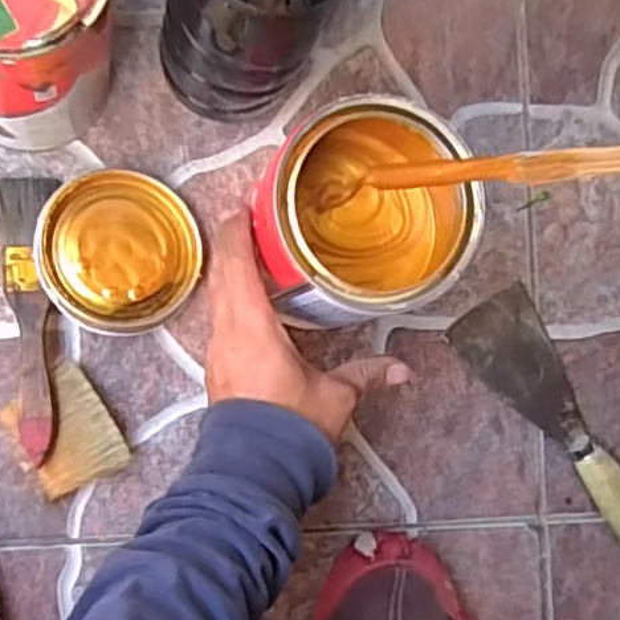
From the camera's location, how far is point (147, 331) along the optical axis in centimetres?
47.7

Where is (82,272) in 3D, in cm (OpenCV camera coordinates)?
(-13.6, -2.3, 45.6)

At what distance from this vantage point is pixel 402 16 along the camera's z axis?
0.546 m

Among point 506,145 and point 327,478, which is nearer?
point 327,478

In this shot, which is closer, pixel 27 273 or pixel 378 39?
pixel 27 273

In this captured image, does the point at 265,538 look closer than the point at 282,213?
Yes

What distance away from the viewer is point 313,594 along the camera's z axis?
49.0 cm

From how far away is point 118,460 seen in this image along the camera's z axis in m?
0.450

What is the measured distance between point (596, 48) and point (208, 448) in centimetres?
40.8

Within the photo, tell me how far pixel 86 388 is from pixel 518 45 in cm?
37.3

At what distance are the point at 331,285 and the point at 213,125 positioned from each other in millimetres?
172

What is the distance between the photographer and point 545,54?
0.574m

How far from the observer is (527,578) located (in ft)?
1.748

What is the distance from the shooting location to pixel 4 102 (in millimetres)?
429

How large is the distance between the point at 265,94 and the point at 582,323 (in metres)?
0.265

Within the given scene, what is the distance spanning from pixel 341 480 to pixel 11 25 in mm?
323

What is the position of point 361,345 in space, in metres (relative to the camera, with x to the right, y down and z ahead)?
(0.032, 0.023, 0.516)

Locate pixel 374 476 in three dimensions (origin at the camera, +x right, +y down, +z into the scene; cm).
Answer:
(4.0, 10.7, 50.8)

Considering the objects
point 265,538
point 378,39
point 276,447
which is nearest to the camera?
point 265,538

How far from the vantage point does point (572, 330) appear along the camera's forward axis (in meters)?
0.558

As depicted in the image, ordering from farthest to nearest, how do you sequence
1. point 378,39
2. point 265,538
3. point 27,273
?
point 378,39 > point 27,273 > point 265,538

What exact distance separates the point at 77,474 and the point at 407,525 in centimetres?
21.4

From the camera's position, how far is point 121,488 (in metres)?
0.466
